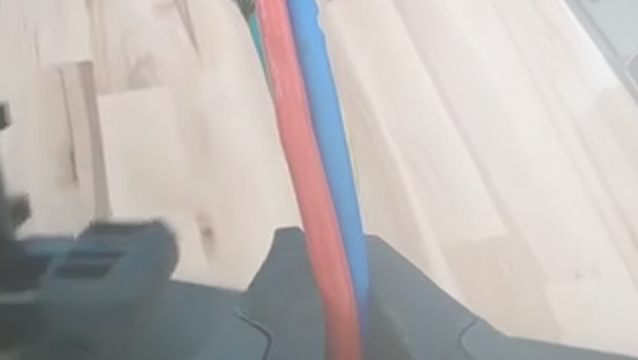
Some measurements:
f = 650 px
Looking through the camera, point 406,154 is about 40.9 centimeters away.
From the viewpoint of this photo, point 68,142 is 37.8 centimeters away.
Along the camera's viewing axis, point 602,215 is 40.2 centimeters out.
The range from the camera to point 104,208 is 35.8 centimeters.
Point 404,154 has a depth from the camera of 40.8 centimeters.
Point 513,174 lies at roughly 41.1 centimeters from the camera.
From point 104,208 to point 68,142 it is 5.2 centimeters.
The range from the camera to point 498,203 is 39.7 centimeters.
